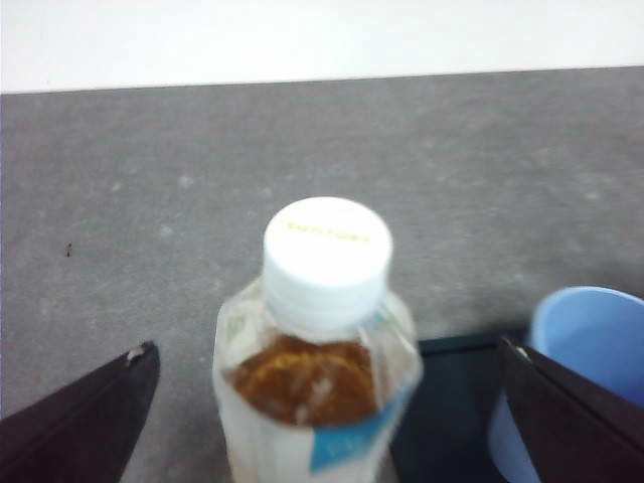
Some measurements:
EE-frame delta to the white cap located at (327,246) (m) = left 0.001, up 0.034 and back 0.009
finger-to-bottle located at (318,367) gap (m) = 0.008
